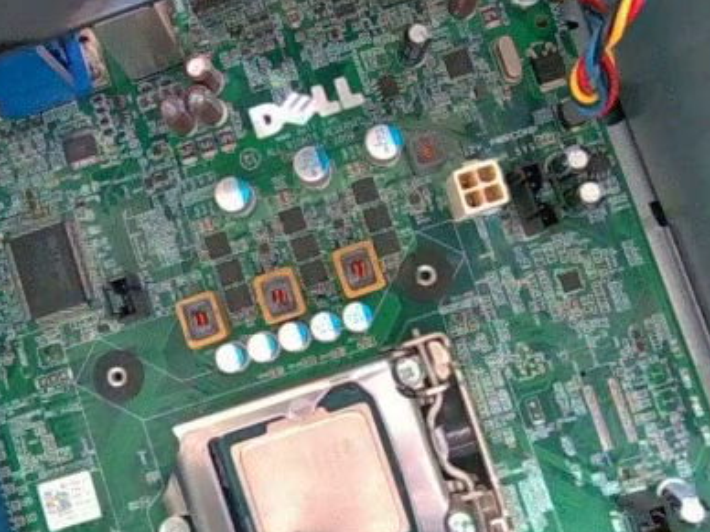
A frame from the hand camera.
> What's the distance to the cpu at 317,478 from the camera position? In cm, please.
Approx. 15.9 cm
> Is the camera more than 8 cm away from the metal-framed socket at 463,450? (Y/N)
Y
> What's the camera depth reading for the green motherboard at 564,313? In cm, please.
Approx. 17.1 cm
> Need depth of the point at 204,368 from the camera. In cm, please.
Approx. 16.6 cm
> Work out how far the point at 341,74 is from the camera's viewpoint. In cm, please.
Approx. 17.4 cm
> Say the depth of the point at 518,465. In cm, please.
Approx. 16.8 cm
